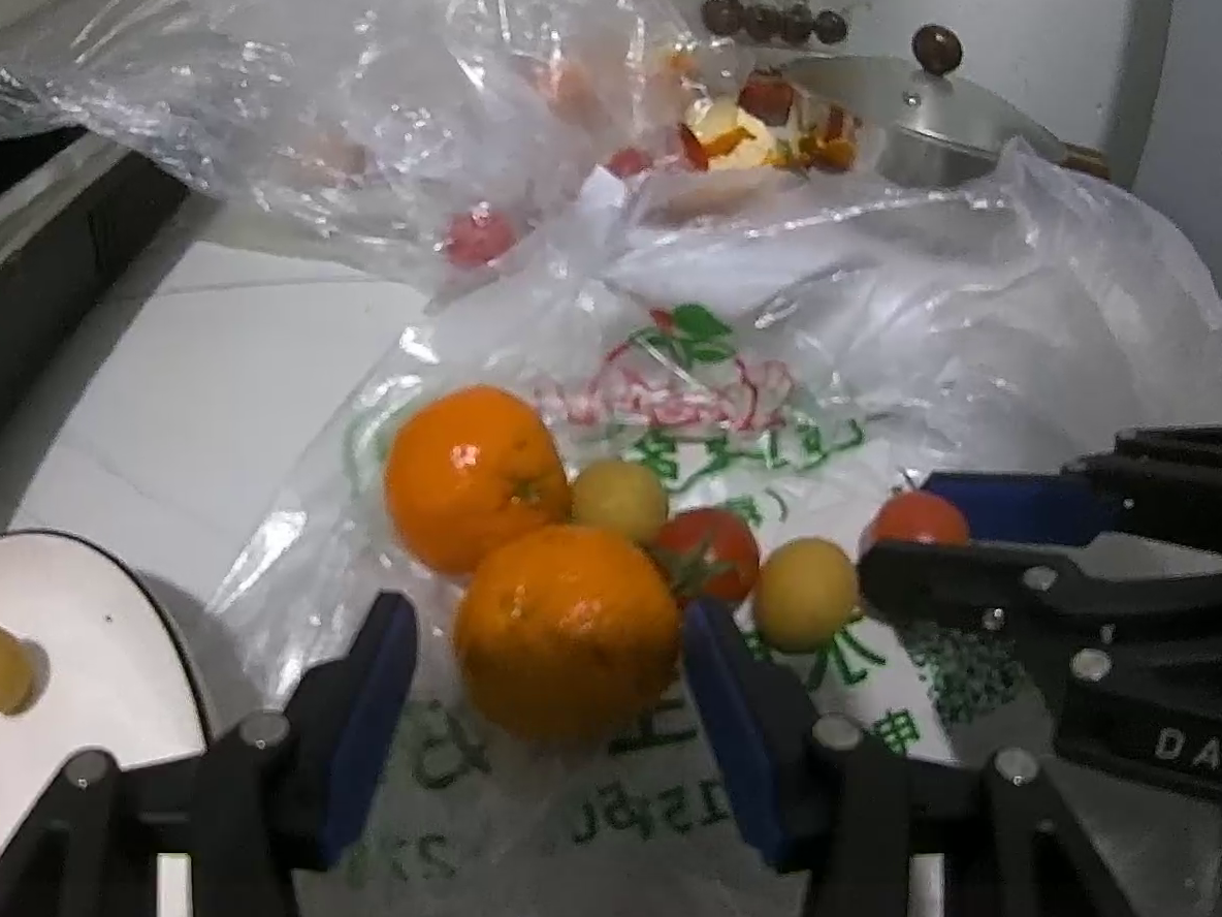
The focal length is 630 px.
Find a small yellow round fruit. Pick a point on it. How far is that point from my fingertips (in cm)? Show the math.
Where the fingertips would meet: pixel (543, 617), depth ~ 13.1 cm
Small yellow round fruit: pixel (619, 500), depth ~ 14.8 cm
Forward = object depth - fingertip depth = 14.8 - 13.1 = 1.7 cm
Right of the fingertips ~ 1.8 cm
Down from the fingertips ~ -2.3 cm
Straight-line distance = sqrt(forward**2 + right**2 + down**2) = sqrt(1.7**2 + 1.8**2 + (-2.3)**2) = 3.4 cm
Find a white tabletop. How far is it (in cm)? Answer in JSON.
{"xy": [208, 365], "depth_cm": 23.7}
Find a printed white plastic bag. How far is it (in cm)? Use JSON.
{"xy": [754, 424], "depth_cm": 17.9}
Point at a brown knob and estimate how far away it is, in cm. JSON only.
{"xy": [935, 49], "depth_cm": 23.0}
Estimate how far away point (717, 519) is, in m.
0.143
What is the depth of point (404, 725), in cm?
13.3
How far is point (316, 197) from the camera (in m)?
0.260
